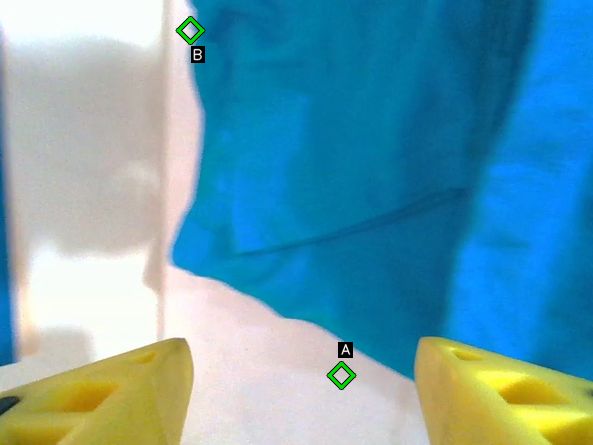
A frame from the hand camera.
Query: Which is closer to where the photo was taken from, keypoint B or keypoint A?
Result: keypoint A
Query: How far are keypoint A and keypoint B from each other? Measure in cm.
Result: 29.9 cm
